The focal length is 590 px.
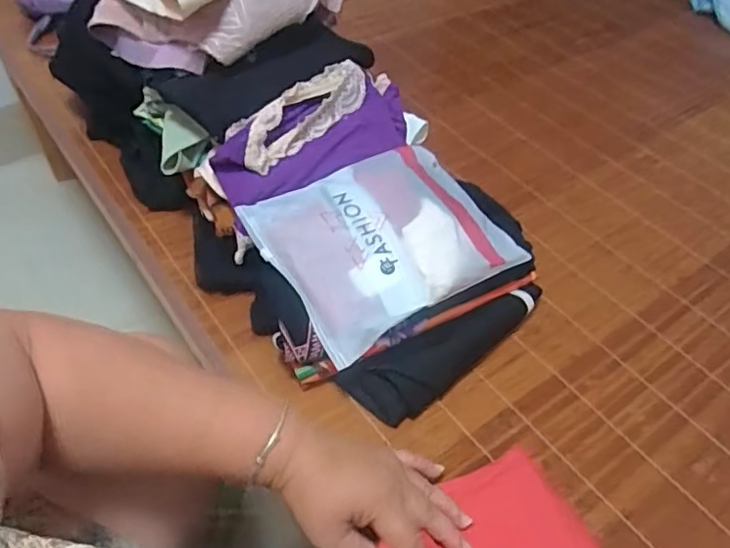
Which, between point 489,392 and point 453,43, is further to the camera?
point 453,43

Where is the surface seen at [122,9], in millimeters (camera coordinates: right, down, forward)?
(-266, -290, 657)

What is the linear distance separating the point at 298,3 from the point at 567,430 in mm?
492

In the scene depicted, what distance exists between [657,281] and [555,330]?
0.161 m

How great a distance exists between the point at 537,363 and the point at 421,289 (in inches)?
6.09

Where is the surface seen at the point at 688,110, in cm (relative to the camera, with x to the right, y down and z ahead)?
(52.1, -26.3, 94.4)

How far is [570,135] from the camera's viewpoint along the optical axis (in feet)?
2.858

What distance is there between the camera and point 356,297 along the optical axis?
1.676 ft

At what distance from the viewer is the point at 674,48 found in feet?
3.690

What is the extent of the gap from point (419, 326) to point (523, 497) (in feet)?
0.584

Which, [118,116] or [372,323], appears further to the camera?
[118,116]

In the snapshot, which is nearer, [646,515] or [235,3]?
[646,515]

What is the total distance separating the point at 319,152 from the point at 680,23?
0.997 meters

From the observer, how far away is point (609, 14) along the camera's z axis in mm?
1233

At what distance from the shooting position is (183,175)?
664 millimetres

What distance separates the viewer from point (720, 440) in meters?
0.530

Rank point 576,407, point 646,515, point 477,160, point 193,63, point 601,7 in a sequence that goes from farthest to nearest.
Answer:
point 601,7 > point 477,160 > point 193,63 > point 576,407 > point 646,515

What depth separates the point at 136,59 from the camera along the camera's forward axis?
663 millimetres

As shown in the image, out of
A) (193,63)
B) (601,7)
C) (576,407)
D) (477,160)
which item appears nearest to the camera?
(576,407)

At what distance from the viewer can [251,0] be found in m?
0.586

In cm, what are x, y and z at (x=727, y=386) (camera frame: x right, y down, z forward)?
(36.0, 11.2, 57.3)

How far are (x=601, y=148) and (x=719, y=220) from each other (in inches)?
7.45

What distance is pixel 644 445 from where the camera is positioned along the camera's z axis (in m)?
0.521
